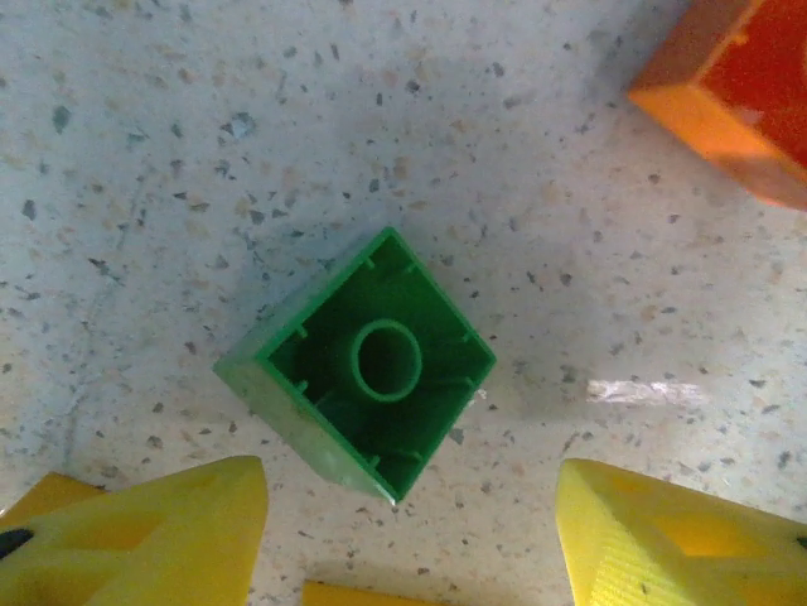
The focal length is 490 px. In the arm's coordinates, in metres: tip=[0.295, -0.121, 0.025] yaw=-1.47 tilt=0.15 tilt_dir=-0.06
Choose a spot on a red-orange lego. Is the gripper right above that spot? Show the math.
Red-orange lego: pixel (744, 89)
Spot straight below the gripper: (408, 438)
Offset right in the image ≈ 0.043 m
Offset up in the image ≈ 0.068 m
Image right, in the arm's axes = (cos(yaw), sin(yaw)) = (cos(-1.47), sin(-1.47)) = (0.101, -0.995)
Image up, in the arm's axes = (-sin(yaw), cos(yaw)) = (0.995, 0.101)
Move = offset right × image right + offset up × image up = 0.043 × (0.101, -0.995) + 0.068 × (0.995, 0.101) = (0.072, -0.036) m
Target = tip + move = (0.295, -0.121) + (0.072, -0.036) = (0.367, -0.157) m
Length of the move = √(0.072² + (-0.036)²) = 0.080 m
Lined up (within 0.02 m)? 0.080 ≥ 0.02, so no
